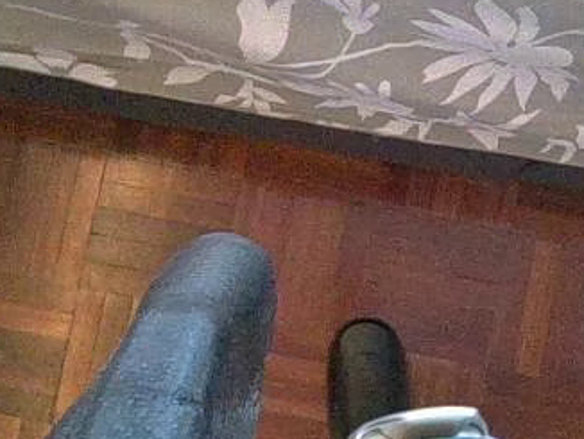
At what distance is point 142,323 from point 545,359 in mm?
641

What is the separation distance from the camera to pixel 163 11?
1.132 ft

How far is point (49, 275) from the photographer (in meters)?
0.70

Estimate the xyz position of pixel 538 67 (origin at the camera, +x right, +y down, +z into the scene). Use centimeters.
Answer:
(11.9, -7.4, 33.7)

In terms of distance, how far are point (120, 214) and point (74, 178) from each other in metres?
0.06

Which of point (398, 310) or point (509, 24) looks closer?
point (509, 24)

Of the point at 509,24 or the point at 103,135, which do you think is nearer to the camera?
the point at 509,24

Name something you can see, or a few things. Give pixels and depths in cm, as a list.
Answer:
- wood floor [2, 291]: 70.1 cm

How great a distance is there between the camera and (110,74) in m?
0.42

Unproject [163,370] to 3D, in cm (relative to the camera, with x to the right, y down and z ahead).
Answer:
(-1.2, 1.4, 6.7)

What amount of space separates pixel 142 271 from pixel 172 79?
0.31 metres

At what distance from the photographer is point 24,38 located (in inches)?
15.60

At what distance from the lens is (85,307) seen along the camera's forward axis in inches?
27.23

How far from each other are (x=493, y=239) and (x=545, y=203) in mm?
61

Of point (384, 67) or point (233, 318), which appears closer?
point (233, 318)

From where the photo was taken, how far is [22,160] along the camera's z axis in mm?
706

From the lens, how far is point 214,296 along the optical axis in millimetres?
80

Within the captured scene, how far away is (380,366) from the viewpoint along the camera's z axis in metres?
0.61
